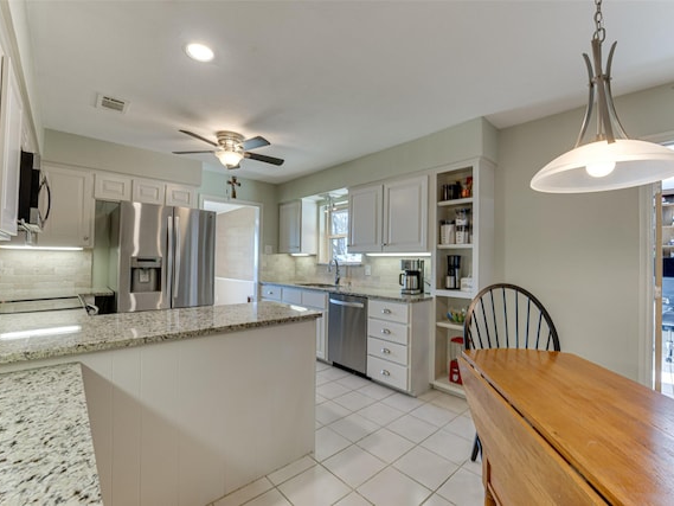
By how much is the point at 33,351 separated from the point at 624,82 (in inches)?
141

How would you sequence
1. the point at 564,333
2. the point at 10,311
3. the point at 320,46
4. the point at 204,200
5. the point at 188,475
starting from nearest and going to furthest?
the point at 188,475 < the point at 320,46 < the point at 10,311 < the point at 564,333 < the point at 204,200

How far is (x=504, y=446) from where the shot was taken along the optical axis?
1.04 metres

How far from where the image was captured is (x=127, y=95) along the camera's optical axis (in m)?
2.45

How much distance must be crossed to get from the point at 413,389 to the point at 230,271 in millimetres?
4300

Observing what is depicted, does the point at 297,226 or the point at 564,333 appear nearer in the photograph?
the point at 564,333

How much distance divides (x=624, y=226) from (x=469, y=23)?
74.7 inches

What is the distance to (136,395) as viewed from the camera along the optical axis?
1377mm

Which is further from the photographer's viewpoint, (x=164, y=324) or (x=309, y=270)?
(x=309, y=270)

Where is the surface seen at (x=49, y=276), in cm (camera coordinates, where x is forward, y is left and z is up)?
(327, 292, -24)

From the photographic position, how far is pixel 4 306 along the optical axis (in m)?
2.42

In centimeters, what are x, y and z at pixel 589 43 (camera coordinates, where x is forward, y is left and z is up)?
(177, -144, 119)

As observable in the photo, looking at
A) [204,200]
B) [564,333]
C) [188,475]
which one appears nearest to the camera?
[188,475]

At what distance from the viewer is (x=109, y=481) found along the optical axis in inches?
52.0

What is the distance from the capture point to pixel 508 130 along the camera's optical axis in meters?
2.94

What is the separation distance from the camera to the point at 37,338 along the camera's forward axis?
4.23ft

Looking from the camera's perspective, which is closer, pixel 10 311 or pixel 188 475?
pixel 188 475

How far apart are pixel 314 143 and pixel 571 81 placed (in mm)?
2237

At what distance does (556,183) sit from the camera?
1.47 meters

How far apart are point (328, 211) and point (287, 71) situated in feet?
9.01

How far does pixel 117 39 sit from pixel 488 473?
292 centimetres

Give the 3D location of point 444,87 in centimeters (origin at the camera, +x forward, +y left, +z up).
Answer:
(226, -78, 119)

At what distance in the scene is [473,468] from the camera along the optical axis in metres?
1.92
